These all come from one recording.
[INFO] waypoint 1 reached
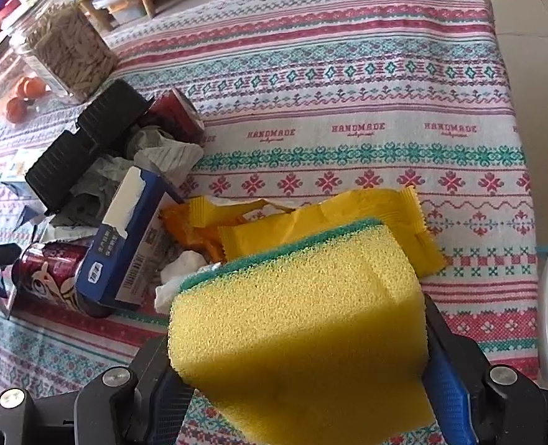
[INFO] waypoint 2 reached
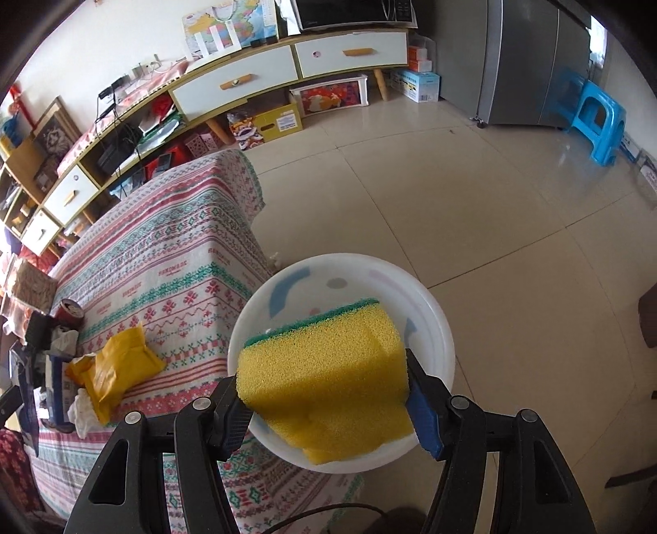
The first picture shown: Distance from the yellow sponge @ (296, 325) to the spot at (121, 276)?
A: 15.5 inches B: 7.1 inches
B
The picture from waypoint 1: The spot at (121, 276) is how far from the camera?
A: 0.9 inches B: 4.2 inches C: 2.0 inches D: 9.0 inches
D
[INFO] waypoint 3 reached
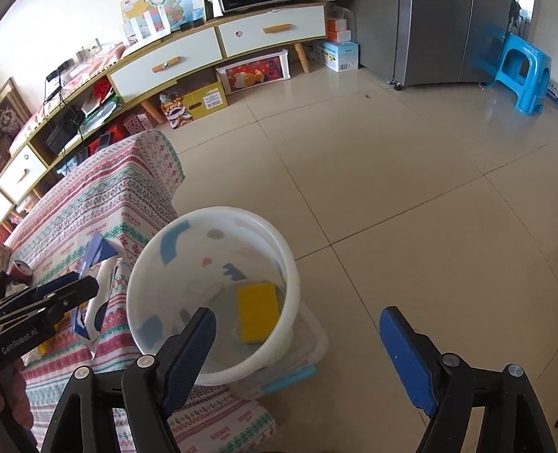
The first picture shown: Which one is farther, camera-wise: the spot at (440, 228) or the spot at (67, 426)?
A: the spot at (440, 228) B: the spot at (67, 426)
A
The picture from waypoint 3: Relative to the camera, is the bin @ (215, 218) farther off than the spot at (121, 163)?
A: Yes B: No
B
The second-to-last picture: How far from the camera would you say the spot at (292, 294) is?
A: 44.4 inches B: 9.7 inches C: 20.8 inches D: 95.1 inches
B
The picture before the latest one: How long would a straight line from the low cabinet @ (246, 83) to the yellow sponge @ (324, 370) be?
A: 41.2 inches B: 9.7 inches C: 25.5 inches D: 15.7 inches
A
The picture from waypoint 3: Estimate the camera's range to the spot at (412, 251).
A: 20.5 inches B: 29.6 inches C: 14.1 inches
A
